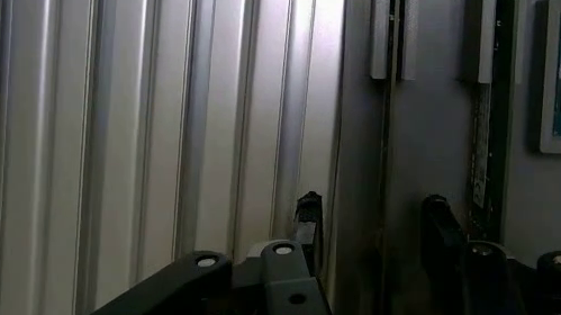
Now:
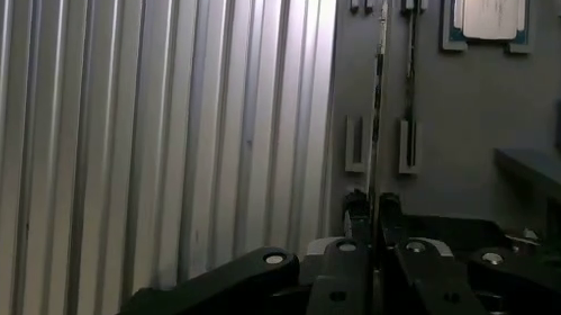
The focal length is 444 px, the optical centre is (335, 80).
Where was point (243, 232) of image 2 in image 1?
out of view
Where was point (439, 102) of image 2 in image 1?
[524, 241]
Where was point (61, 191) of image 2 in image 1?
out of view
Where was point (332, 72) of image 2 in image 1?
[332, 183]
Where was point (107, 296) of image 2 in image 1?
out of view
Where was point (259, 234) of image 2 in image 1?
out of view
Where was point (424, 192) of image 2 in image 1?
out of view
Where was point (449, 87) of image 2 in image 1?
[543, 213]
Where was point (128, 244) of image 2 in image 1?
out of view
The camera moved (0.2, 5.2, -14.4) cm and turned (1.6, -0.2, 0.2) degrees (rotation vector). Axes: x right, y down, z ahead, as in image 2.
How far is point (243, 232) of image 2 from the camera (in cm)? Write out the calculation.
Same point in image 1: out of view, so can't triangulate
Depth by eye ≈ 32.2 cm
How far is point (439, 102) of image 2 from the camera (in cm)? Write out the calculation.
Same point in image 1: (524, 241)
Lens distortion: small
With the camera's turn undone = (524, 241) rotated by (-1.6, 0.2, -0.2) degrees = (528, 255)
Disparity in y = 255 − 102 = 153 px
Pixels from centre = 255 − 80 = 175 px
Depth = (focal length × move down − pixels from centre × move ahead) ÷ disparity = (444 × 5.2 − 175 × (-14.4)) ÷ 153 = (2308.8 − (-2520)) ÷ 153 = 4828.8 ÷ 153 = 31.6 cm
